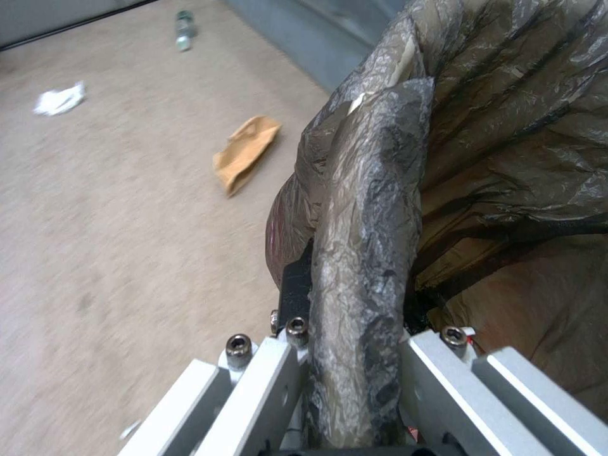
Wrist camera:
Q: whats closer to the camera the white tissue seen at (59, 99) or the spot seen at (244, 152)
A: spot seen at (244, 152)
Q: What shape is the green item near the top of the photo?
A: Roughly cylindrical, like a bottle
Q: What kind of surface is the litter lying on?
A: It is lying on a plain beige floor that looks like carpet.
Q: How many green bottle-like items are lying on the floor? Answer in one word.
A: One
